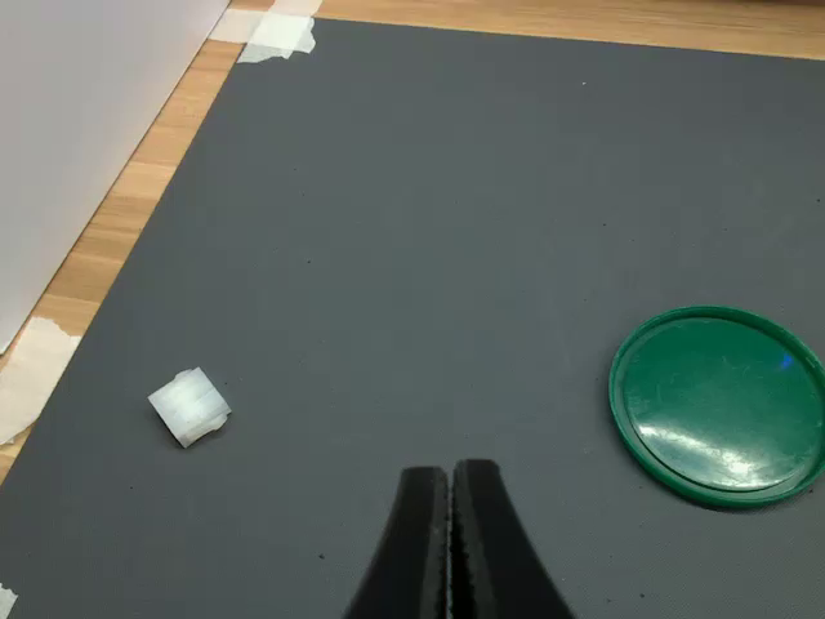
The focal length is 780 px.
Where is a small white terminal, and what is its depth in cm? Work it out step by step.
Pixel: (191, 405)
Edges: (172, 380), (209, 432)
Size in the image = √((209 - 172)² + (432 - 380)²) = 64 px
True size ≈ 2.8 cm
Depth = focal length · true size / size in the image = 780 · 2.8 / 64 = 34.1 cm
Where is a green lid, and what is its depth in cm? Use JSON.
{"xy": [719, 402], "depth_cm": 31.5}
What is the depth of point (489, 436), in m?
0.320
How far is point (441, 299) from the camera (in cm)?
36.0
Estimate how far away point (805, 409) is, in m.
0.310
